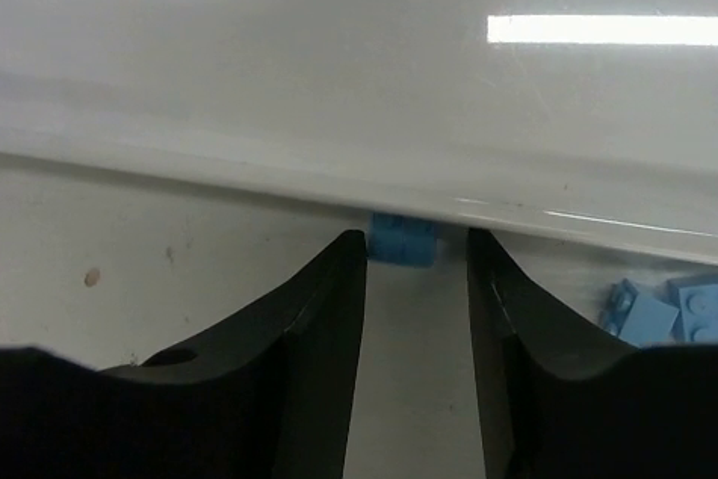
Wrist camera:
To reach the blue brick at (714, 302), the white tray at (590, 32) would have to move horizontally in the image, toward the right.
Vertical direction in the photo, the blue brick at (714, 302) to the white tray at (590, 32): up.
